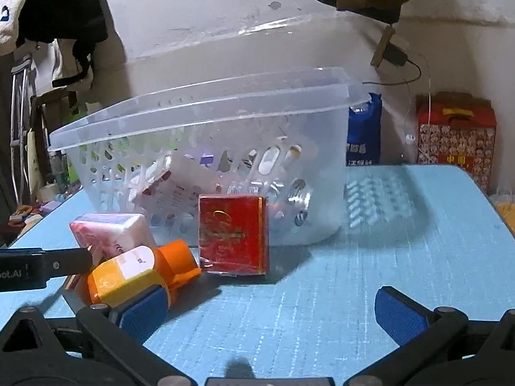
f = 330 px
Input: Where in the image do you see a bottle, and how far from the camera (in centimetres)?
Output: x=141, y=273, 19.6 cm
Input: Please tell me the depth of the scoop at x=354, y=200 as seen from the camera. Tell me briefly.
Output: I can't spot any scoop.
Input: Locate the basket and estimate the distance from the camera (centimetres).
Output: x=205, y=106, 20.2 cm
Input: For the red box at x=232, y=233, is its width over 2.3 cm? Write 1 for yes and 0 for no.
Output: 1
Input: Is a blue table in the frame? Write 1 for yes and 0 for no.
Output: 1
